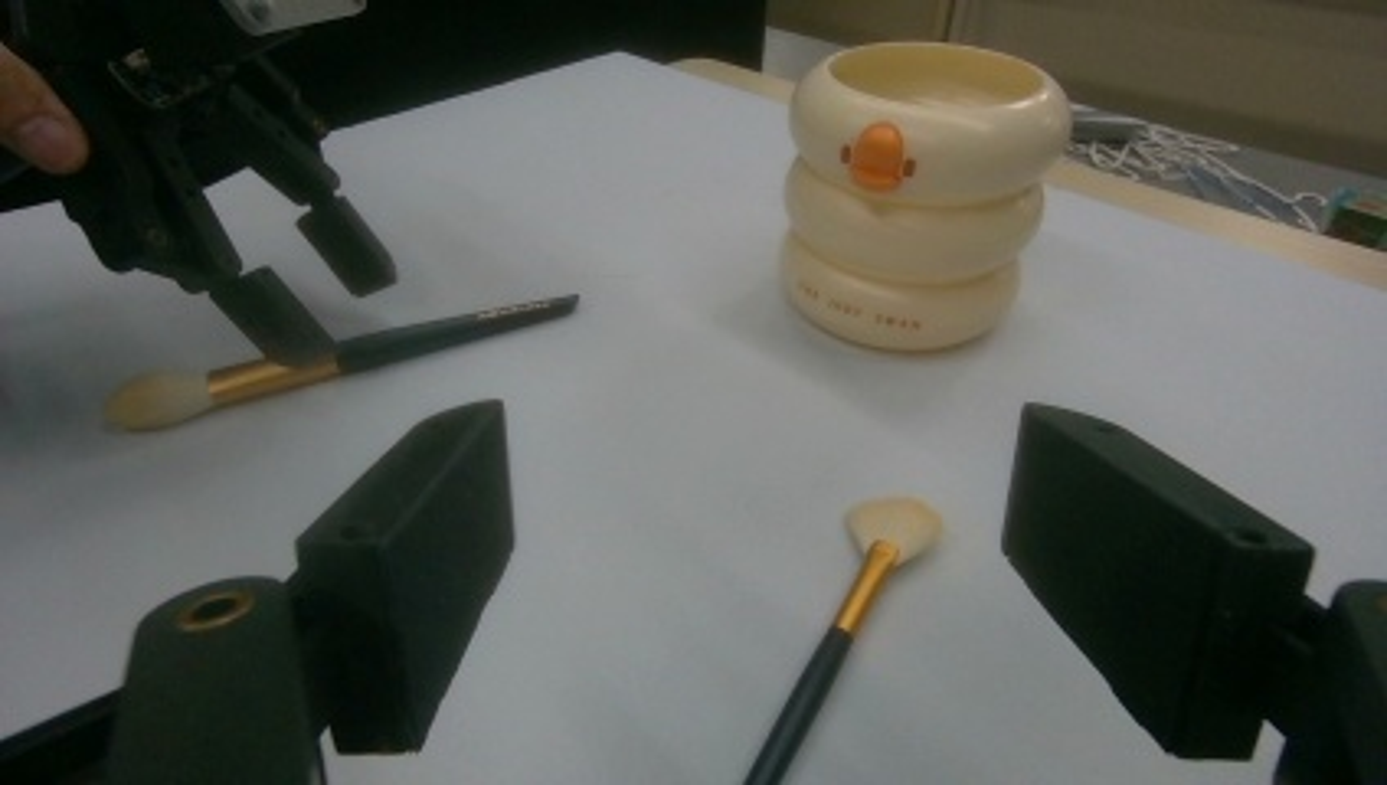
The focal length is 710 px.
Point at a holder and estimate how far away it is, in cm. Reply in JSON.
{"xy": [927, 197], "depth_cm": 24.5}
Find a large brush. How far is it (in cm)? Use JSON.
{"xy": [345, 358], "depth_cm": 28.5}
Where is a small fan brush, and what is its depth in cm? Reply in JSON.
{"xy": [852, 616], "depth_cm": 19.5}
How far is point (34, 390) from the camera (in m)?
0.280
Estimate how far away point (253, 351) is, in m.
0.299
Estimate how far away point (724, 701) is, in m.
0.185
